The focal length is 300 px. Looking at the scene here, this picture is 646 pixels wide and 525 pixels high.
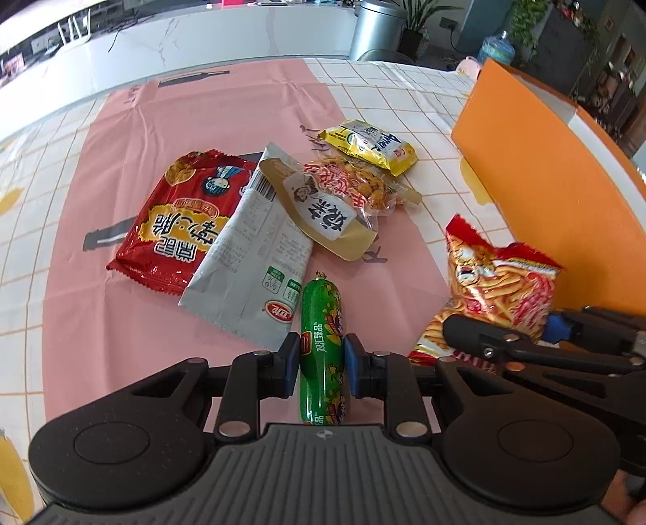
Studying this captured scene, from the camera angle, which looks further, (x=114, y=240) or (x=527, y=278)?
(x=114, y=240)

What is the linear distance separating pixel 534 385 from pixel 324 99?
0.34 meters

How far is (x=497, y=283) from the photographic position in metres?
0.14

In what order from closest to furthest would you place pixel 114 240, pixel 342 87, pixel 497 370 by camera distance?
pixel 497 370, pixel 114 240, pixel 342 87

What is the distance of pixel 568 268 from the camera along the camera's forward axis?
186 mm

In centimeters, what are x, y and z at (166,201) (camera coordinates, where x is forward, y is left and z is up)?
(17.6, 10.5, 4.5)

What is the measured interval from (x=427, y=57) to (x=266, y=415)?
2366 mm

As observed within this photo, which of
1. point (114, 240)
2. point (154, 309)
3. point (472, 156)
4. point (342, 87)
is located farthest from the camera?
point (342, 87)

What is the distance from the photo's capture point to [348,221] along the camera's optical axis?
0.636 feet

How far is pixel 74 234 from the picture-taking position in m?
0.18

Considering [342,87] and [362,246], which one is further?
[342,87]

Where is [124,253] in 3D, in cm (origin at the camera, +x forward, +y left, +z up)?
(15.5, 12.2, 1.0)

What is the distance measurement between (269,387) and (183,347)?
85 mm

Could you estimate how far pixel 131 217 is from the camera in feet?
0.64

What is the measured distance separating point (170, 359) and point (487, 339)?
0.17 metres

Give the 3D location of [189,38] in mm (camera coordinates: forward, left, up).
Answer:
(1029, 657, 1124)

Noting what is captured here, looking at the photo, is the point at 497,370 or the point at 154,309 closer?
the point at 497,370

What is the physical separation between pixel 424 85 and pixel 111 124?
1.479 feet

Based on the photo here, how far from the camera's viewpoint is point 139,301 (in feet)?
0.54

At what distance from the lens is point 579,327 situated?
123 millimetres

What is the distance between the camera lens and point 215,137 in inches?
10.00

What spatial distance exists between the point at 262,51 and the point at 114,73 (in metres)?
0.79

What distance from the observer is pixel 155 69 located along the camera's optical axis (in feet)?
3.54
